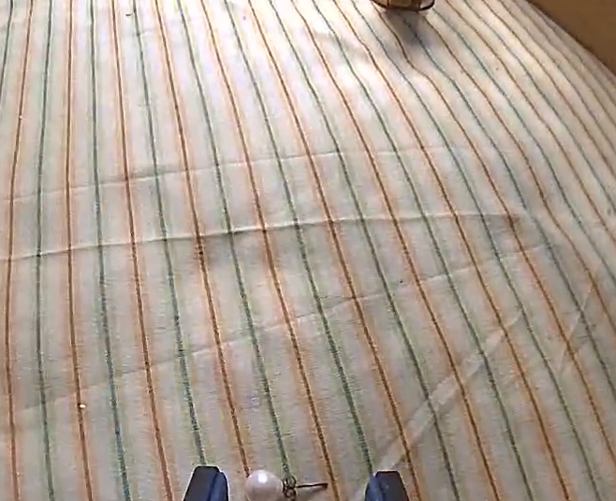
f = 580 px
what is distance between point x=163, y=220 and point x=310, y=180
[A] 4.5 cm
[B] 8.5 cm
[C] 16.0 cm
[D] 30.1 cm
[A]
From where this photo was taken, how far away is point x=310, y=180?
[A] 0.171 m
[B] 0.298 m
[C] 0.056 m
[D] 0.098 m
[A]
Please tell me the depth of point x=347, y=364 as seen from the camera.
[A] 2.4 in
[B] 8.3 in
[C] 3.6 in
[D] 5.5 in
[D]
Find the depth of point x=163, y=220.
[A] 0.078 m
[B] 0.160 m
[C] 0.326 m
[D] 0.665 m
[B]
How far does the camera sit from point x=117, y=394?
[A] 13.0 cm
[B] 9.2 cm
[A]
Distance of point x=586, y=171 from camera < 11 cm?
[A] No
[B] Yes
[A]
